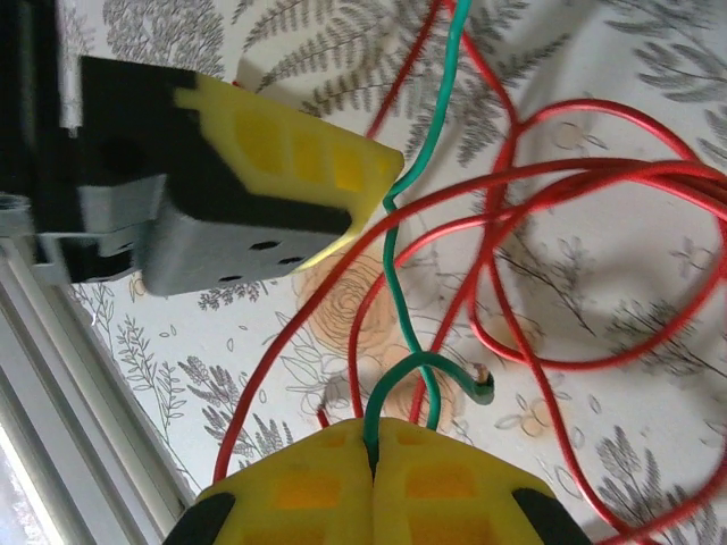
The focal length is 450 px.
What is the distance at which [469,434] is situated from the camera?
0.15 meters

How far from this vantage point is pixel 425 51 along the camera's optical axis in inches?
5.89

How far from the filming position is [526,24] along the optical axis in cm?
13.9

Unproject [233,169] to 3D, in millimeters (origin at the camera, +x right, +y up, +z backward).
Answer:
(-22, 17, -72)

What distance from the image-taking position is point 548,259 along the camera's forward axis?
139mm

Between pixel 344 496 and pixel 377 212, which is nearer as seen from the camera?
pixel 344 496

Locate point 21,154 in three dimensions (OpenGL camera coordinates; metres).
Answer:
(-0.058, 0.020, -0.073)

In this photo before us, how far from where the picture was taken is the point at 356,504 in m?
0.06

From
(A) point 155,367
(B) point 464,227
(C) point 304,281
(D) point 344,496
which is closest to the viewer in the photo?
(D) point 344,496

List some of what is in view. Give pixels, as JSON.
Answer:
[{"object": "red cable", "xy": [534, 182]}, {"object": "green cable", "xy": [390, 261]}]

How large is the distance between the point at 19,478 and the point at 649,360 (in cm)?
29.6

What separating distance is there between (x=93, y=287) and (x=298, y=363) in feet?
0.37

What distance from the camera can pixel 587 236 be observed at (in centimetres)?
13.5

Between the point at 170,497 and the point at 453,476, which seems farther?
the point at 170,497

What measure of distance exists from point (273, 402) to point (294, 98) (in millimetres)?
118

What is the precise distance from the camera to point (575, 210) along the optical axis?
5.35 inches

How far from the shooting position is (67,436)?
0.22 metres

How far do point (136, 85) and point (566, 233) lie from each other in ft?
0.40
